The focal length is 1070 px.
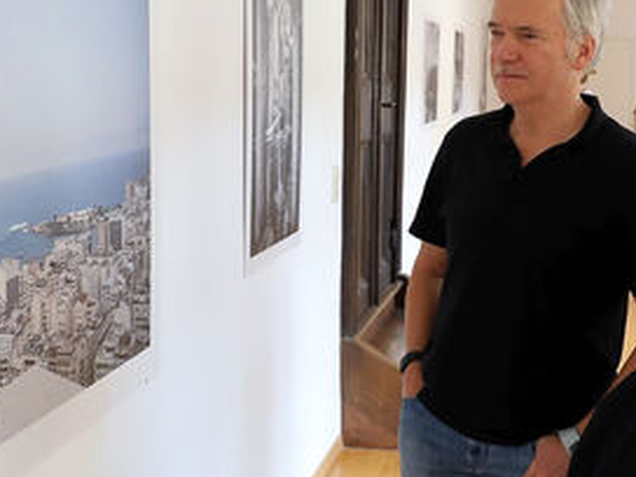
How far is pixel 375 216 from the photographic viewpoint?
5.85 m

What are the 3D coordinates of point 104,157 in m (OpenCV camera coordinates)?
(-0.43, -0.16, 2.16)

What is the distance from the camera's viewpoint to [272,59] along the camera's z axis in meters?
3.49

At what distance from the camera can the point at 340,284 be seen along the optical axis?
4909 millimetres

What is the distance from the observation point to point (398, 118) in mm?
6411

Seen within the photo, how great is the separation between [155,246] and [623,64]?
46.6 ft

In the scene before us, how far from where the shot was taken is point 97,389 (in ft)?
7.34

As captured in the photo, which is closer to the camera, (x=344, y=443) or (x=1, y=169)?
(x=1, y=169)

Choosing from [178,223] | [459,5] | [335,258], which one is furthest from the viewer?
[459,5]

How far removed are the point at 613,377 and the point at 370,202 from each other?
364 cm

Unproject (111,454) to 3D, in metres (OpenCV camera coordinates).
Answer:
(-0.45, 0.47, 2.37)

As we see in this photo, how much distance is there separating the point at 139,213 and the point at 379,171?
3605 mm

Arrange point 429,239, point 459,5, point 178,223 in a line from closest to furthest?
point 429,239 → point 178,223 → point 459,5

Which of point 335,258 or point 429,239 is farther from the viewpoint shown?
point 335,258

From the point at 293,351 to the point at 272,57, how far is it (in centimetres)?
116

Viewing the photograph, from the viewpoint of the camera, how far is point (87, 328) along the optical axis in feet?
7.02

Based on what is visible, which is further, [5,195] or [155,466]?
[155,466]

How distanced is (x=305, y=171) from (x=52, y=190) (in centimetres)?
219

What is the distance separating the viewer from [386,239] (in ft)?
20.3

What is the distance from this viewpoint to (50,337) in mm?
1995

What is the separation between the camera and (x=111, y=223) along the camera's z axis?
2219 mm

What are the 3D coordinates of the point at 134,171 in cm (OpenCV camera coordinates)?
(-40, -14, 233)

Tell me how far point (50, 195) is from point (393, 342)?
384 centimetres
